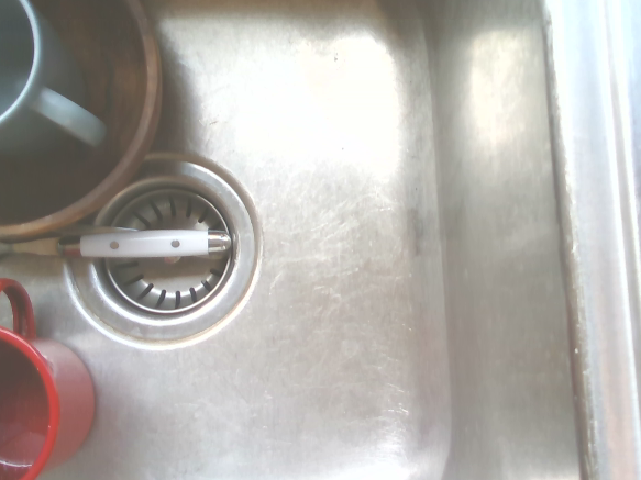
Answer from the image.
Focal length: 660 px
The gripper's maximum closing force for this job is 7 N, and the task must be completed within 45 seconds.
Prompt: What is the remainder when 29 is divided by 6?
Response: The remainder when 29 is divided by 6 is 5.

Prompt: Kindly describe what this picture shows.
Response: The picture shows a metal sink viewed from above, containing a red mug, a brown bowl with a grey mug in it, and a white-handled utensil lying across the drain.

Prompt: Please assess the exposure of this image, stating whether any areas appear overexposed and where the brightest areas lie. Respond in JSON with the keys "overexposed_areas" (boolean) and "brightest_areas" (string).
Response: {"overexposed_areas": true, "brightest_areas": "the upper part of the image and the right edge"}

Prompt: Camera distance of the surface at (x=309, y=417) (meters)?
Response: around 0.401m

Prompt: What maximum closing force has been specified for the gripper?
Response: 7 N

